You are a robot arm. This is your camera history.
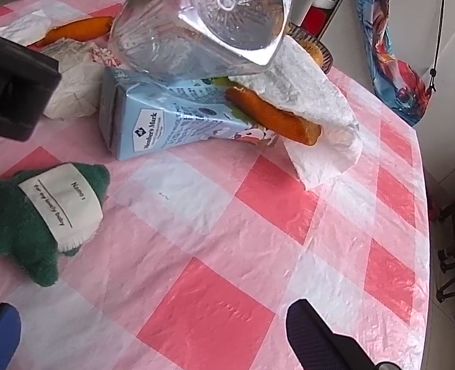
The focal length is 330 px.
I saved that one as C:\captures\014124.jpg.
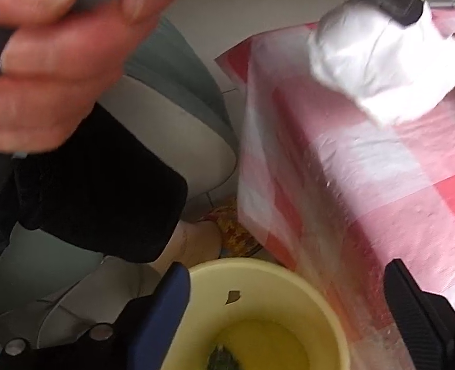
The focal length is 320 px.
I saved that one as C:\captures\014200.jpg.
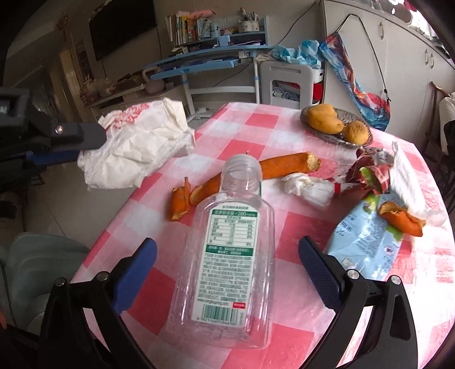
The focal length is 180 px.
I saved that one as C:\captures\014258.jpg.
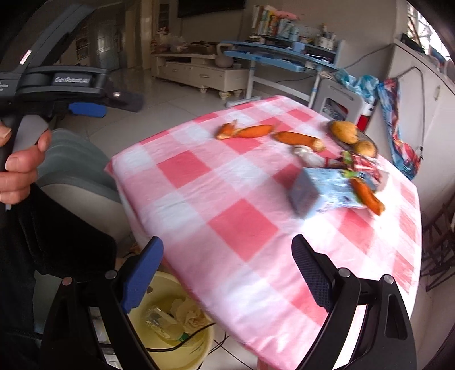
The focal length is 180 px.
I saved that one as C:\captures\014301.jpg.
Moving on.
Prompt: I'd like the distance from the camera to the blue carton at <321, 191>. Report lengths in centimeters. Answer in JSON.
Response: {"value_cm": 14.9}

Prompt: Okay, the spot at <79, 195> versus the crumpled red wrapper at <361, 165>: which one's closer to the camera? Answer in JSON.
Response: {"value": "crumpled red wrapper at <361, 165>"}

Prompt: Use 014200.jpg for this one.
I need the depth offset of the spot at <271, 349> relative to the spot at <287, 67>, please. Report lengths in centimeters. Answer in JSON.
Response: {"value_cm": 20.5}

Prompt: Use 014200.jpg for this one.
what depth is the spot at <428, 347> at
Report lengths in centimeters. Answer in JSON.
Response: {"value_cm": 5.8}

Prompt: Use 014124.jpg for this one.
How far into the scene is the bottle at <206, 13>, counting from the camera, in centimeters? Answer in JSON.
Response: {"value_cm": 11.9}

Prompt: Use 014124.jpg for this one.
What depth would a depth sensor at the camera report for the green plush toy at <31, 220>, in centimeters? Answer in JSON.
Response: {"value_cm": 11.8}

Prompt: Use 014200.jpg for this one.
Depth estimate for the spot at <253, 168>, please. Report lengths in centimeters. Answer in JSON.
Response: {"value_cm": 31.1}

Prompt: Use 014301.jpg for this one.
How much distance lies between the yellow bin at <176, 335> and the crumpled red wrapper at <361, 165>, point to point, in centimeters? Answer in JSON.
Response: {"value_cm": 52.4}

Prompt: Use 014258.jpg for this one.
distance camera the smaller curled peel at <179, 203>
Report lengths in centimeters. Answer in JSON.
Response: {"value_cm": 17.8}

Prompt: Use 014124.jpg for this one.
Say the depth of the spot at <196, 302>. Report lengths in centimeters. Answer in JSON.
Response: {"value_cm": 14.7}

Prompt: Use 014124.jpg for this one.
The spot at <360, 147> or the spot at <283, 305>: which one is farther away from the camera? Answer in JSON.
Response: {"value": "spot at <360, 147>"}

